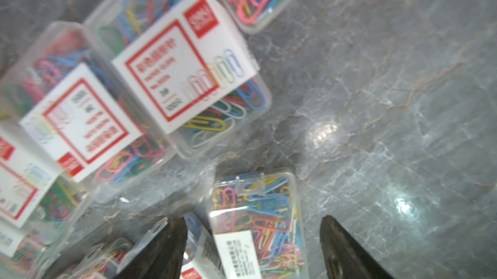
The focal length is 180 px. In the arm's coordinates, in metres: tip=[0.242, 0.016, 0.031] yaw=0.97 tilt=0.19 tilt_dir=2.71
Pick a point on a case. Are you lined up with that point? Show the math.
Case: at (256, 207)
Spot straight below the gripper: (254, 216)
Gap right in the picture ≈ 0.001 m
Gap up in the picture ≈ 0.004 m
Picture right, in the arm's axes = (cos(yaw), sin(yaw)) = (cos(0.97), sin(0.97)) = (0.565, 0.825)
Picture up, in the arm's axes = (-sin(yaw), cos(yaw)) = (-0.825, 0.565)
Move = gap right × picture right + gap up × picture up = 0.001 × (0.565, 0.825) + 0.004 × (-0.825, 0.565) = (-0.003, 0.003) m
Target = tip + move = (0.242, 0.016) + (-0.003, 0.003) = (0.239, 0.019) m
Distance to move = √((-0.003)² + 0.003²) = 0.004 m
Lined up (within 0.02 m)? 0.004 < 0.02, so yes
